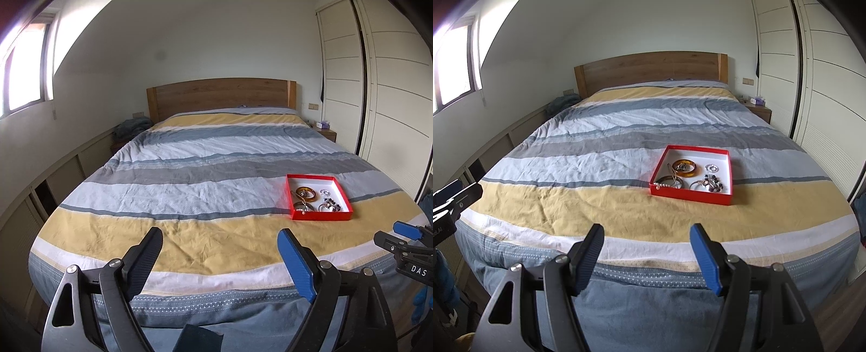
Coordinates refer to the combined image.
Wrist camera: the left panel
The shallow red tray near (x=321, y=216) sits 41 cm from the camera.
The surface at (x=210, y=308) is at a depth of 23 cm.
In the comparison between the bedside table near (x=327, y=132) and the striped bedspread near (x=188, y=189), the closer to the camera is the striped bedspread.
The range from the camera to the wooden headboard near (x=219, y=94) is 175 cm.
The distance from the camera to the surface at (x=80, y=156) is 114 cm.
